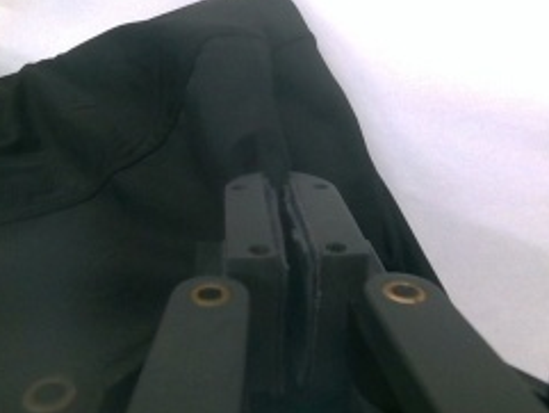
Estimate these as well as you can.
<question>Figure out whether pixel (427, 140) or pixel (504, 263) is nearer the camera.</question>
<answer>pixel (504, 263)</answer>
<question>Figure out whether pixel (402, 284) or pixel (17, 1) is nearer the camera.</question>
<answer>pixel (402, 284)</answer>
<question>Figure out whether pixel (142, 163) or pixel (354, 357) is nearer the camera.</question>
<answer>pixel (354, 357)</answer>
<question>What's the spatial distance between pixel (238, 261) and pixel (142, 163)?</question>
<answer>around 130 mm</answer>
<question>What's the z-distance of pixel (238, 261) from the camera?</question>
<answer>around 81 mm</answer>
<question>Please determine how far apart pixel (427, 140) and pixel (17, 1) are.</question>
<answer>around 262 mm</answer>
